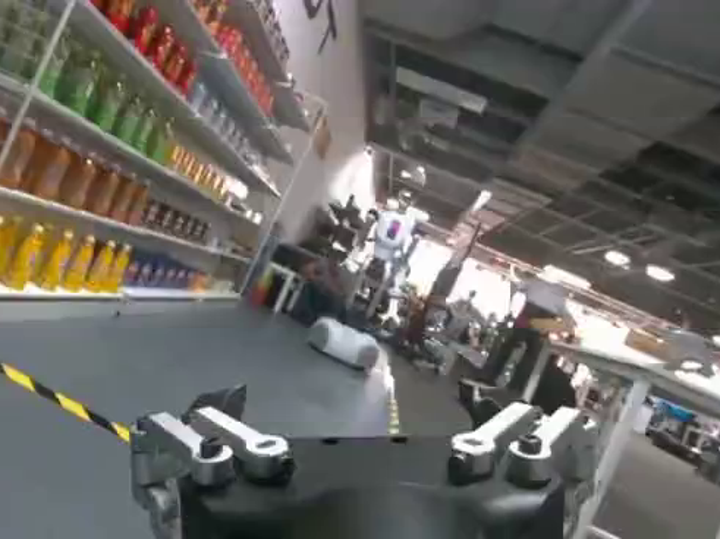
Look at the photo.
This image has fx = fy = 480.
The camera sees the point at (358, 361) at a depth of 3.64 metres.
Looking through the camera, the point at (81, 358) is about 1.57 metres away.
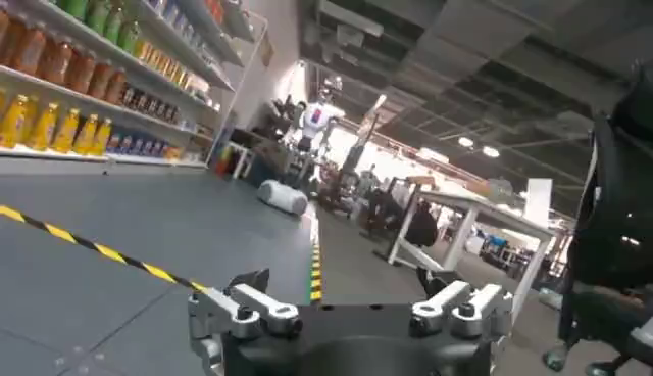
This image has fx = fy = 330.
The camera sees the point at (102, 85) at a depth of 1.86 metres.
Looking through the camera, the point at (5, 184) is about 1.35 metres away.
